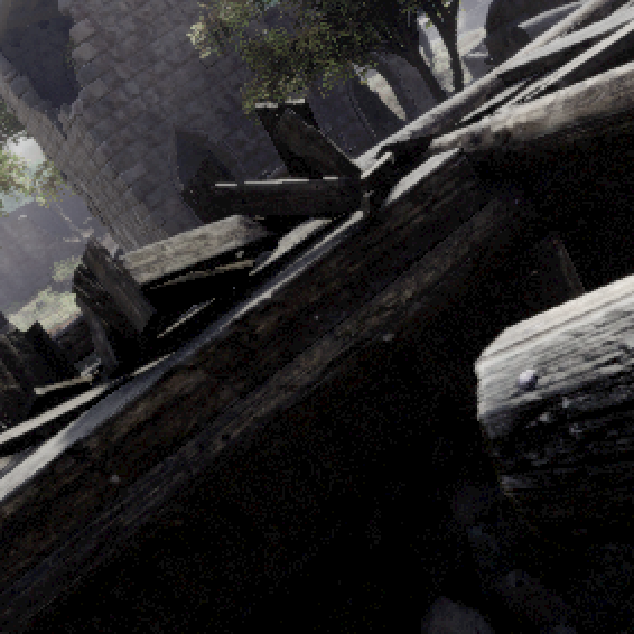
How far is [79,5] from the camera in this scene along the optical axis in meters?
20.0

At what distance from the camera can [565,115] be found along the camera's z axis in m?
4.29

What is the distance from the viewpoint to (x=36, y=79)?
24764mm

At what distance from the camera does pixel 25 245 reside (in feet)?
172

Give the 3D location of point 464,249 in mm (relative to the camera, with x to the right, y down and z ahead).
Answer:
(998, -413, 4912)

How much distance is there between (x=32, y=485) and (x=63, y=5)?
61.1ft

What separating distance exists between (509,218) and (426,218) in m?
0.65

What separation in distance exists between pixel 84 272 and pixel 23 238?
5180 cm

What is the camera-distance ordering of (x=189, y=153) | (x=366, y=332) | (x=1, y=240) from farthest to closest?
(x=1, y=240) > (x=189, y=153) > (x=366, y=332)

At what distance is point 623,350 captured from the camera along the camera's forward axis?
106cm

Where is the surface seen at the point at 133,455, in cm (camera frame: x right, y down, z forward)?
(-106, 82, 411)

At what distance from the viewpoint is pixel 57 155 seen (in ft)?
79.3

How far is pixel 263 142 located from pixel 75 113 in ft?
16.8

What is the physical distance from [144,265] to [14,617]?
2079 mm

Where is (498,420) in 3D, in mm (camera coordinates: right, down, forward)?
(299, 174, 1155)

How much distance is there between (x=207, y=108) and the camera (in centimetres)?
2131

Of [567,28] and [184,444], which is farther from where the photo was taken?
[567,28]

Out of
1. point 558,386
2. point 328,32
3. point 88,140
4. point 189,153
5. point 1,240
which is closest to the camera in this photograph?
point 558,386

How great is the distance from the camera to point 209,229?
4.61 m

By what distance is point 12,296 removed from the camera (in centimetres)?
5165

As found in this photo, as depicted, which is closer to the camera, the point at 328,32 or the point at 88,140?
the point at 328,32

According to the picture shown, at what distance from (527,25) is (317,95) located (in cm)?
1404
